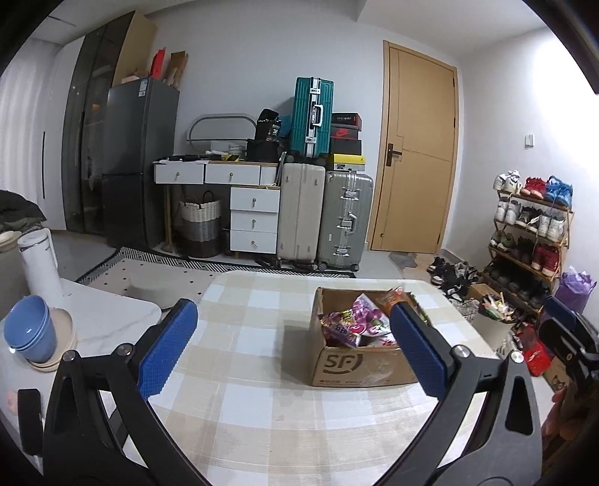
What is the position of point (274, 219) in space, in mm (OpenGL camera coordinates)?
(-155, 117, -1731)

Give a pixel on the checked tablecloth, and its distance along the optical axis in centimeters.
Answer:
(243, 355), 40.6 centimeters

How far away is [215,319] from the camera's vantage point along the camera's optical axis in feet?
1.65

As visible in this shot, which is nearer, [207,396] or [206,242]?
[207,396]

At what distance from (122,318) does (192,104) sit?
7.003 feet

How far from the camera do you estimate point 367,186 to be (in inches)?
65.43

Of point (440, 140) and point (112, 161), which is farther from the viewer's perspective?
point (440, 140)

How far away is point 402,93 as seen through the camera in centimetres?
198.5

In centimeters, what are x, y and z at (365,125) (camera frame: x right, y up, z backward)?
(70.8, 110.5, -208.0)

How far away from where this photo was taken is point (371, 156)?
2187mm

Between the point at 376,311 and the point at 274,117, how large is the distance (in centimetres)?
161.6

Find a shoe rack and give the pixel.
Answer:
[531,239]

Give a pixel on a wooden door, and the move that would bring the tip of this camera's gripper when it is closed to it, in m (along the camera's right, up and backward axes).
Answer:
[419, 150], offset (1.375, 0.978, -2.060)

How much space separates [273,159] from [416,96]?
1.83m

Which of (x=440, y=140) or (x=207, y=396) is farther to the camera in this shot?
(x=440, y=140)

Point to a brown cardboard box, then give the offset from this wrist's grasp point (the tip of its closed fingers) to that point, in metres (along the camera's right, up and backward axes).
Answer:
(359,365), offset (0.105, -0.179, -0.196)

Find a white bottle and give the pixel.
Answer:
(41, 264)

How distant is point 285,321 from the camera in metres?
0.53

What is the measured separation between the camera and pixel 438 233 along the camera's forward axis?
2.52 m

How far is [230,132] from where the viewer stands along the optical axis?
1.99m

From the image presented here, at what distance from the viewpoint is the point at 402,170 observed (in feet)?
7.39

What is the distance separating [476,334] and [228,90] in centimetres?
249.8
